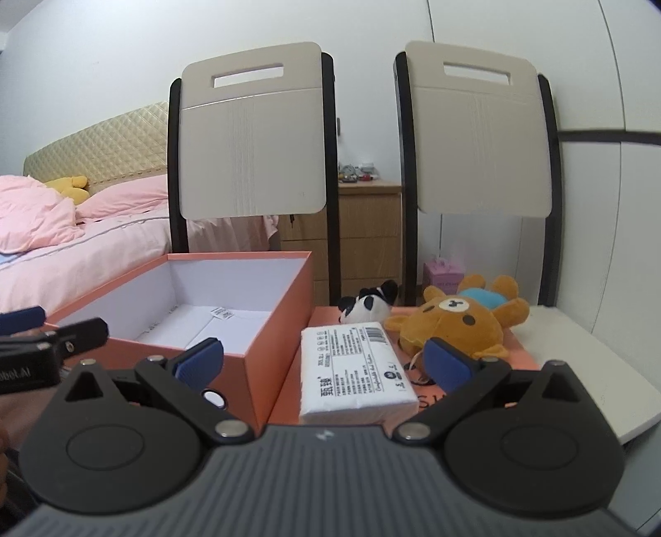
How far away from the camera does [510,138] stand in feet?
1.56

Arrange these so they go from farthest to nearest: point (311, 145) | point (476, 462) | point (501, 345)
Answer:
point (311, 145), point (501, 345), point (476, 462)

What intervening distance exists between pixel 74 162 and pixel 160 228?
53.10 inches

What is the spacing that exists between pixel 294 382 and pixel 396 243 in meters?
0.77

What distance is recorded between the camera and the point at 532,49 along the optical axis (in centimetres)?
46.7

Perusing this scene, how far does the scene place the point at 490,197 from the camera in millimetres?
500

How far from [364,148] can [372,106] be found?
0.663 feet

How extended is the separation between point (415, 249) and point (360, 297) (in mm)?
181

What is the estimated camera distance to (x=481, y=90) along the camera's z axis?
1.509 ft

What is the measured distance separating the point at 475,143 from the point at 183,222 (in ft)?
1.91

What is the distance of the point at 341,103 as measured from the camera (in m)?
1.24

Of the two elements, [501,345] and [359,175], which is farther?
[359,175]

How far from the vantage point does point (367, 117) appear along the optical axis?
1.25 metres

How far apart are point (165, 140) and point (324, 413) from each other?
4.685ft

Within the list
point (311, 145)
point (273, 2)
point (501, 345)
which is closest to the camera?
point (501, 345)

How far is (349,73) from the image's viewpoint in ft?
3.91

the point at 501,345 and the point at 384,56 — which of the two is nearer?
the point at 501,345

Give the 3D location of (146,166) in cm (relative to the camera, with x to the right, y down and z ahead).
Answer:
(-86.8, -48.5, 122.3)

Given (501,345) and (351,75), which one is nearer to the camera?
(501,345)

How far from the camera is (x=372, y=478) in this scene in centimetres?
4.3

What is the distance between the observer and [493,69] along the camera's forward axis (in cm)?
45.0

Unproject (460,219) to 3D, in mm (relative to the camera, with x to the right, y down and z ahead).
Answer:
(533, -201, 1180)

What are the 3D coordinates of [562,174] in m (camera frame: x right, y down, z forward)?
(0.475, -0.190, 0.481)
